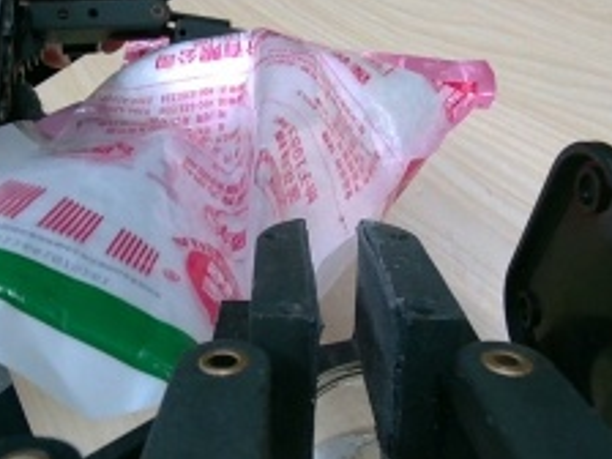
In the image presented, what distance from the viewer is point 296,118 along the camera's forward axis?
17.5 cm

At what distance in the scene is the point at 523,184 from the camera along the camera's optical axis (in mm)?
317

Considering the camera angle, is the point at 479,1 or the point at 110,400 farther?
the point at 479,1

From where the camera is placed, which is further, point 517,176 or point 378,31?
point 378,31

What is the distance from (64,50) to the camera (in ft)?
0.717

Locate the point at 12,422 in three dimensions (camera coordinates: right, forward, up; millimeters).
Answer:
(-204, 401, -134)

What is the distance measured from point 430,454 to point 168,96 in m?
0.150

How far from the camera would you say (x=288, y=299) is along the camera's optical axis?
8.1 cm

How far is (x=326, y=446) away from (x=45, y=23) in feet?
0.654

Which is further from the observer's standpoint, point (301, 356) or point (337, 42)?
point (337, 42)

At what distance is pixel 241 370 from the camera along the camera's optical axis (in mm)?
70

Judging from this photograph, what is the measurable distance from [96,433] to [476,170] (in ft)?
0.793

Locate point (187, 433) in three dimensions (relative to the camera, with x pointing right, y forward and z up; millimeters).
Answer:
(-12, 59, -20)

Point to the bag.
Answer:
[154,178]

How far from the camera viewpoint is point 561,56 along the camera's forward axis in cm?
36.6

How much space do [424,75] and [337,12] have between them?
10.90 inches

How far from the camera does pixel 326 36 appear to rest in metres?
0.439

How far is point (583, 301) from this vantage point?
0.137 metres
